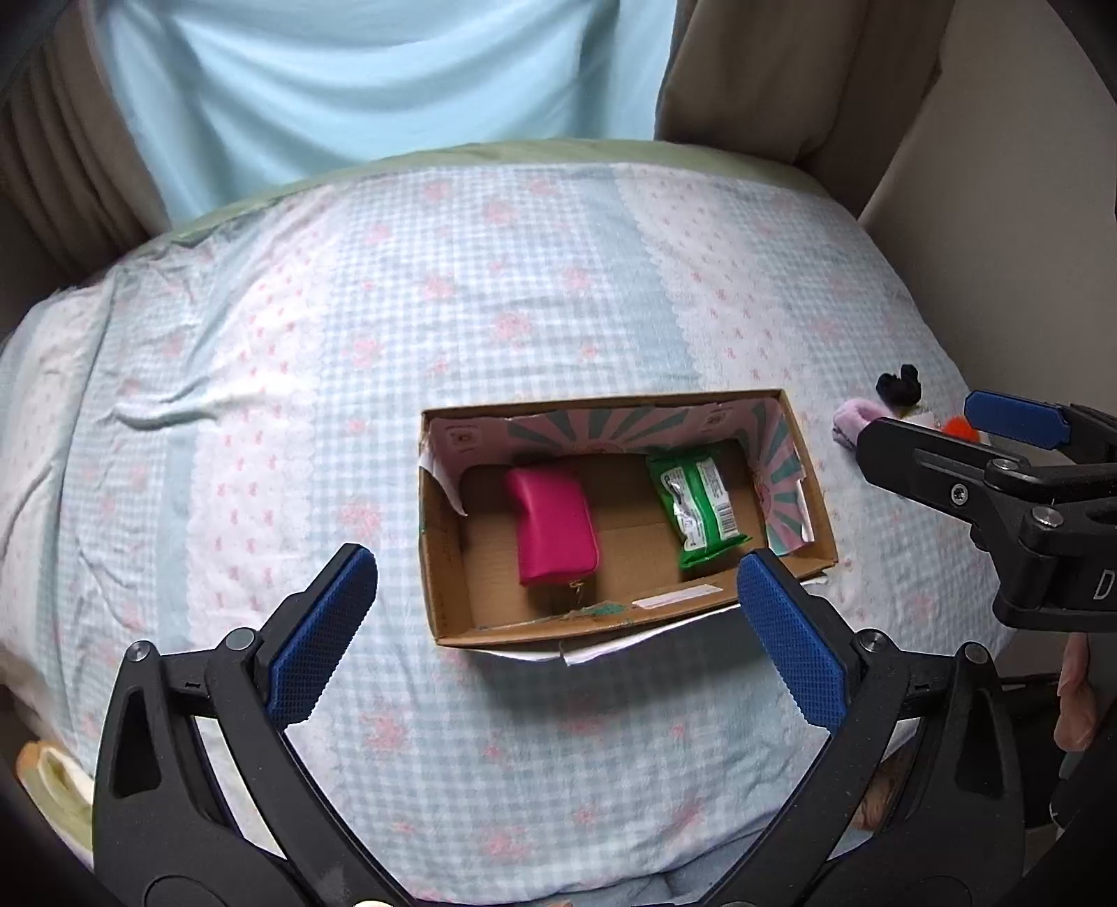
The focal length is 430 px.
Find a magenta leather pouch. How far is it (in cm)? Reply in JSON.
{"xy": [556, 540], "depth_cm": 33.4}
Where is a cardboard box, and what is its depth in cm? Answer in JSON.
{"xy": [479, 605], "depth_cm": 34.2}
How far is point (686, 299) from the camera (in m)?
0.516
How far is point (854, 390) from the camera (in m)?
0.480
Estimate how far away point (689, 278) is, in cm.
53.1
